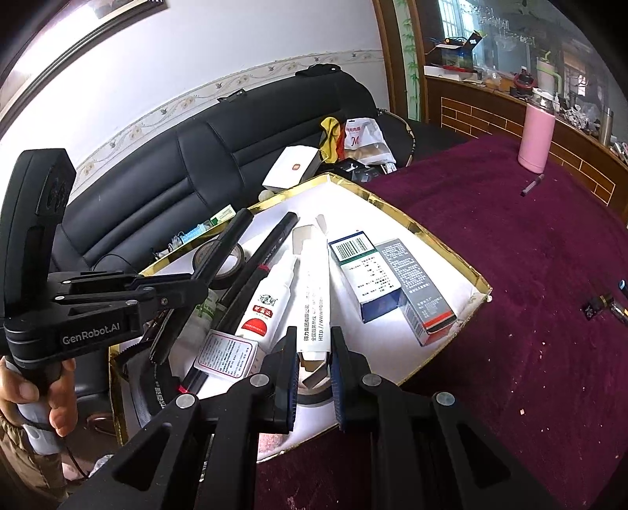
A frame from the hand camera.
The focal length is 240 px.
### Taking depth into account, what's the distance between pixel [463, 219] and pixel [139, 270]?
109.0 cm.

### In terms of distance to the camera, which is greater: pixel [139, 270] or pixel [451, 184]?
Pixel [139, 270].

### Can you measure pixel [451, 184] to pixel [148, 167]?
103.5 cm.

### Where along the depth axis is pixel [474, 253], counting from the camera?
22.2 cm.

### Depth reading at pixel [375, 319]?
19.5 cm.

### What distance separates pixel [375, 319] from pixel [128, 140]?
128.4 cm.

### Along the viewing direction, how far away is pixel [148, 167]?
75.9 cm.

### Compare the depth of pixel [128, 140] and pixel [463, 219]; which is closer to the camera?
Pixel [463, 219].

